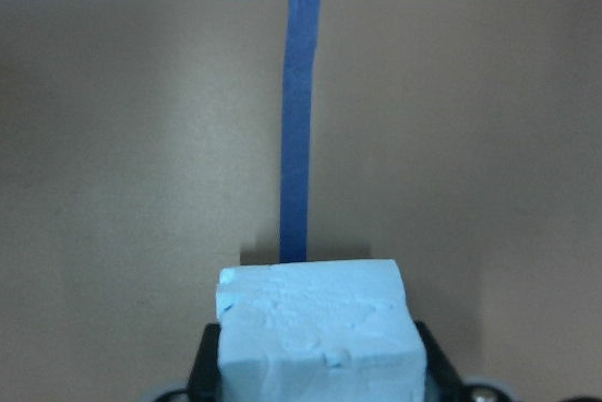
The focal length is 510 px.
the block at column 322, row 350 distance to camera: 14 centimeters.
